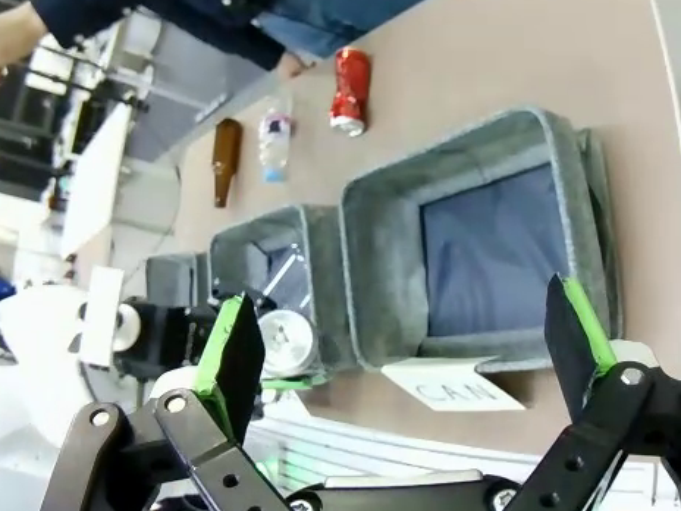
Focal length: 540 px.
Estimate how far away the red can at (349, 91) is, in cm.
84.6
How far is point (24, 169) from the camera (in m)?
4.971
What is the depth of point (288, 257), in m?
0.869
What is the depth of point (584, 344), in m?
0.113
